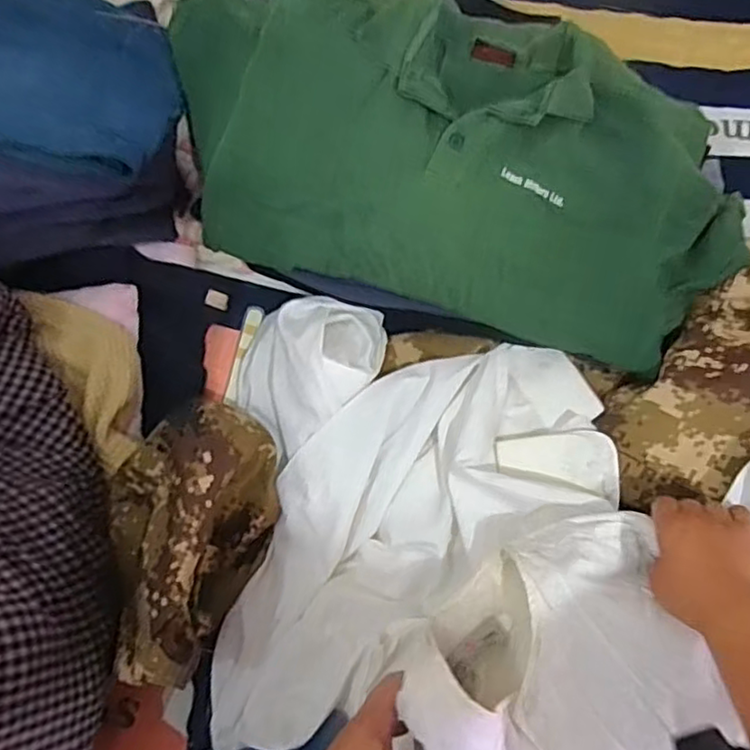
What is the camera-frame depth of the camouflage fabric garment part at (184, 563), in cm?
66.0
